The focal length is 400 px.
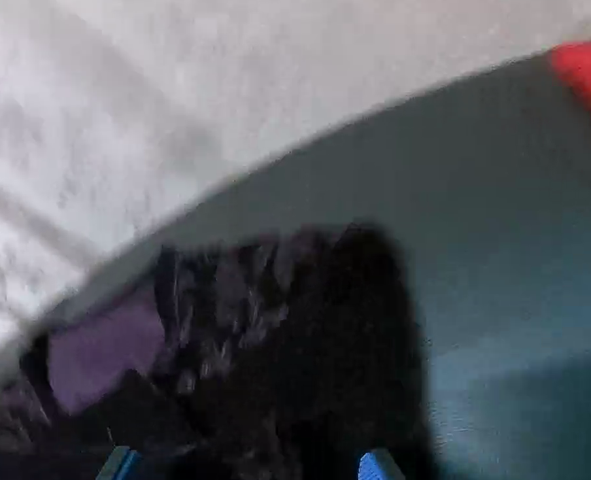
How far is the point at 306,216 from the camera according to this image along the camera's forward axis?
0.233 meters

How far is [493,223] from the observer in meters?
0.166

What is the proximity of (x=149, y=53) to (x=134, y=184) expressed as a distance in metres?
0.124

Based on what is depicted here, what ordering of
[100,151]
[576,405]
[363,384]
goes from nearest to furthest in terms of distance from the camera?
[576,405], [363,384], [100,151]

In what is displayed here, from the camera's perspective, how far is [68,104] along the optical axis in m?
0.270

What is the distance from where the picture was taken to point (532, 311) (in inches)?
5.30

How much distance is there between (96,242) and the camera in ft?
1.245

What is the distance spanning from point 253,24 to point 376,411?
252 mm

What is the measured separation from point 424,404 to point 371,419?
0.021 meters

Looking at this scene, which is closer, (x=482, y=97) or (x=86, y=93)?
(x=482, y=97)

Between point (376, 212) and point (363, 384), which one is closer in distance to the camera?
point (363, 384)

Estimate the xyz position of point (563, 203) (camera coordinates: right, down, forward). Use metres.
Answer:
(0.120, -0.025, 0.153)

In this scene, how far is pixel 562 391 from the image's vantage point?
0.366 ft

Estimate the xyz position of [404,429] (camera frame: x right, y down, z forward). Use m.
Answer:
(0.042, 0.067, 0.132)

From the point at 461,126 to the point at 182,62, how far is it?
0.190 meters

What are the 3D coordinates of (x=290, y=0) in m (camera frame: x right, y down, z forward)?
(0.002, -0.169, 0.246)

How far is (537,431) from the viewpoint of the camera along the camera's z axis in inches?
4.26

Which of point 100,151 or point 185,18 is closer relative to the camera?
point 185,18

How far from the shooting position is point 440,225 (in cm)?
18.1

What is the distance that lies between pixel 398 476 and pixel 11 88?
34.8 centimetres

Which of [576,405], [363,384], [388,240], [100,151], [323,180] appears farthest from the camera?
[100,151]

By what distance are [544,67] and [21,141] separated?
390 millimetres

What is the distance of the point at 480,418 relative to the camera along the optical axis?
12.2 cm
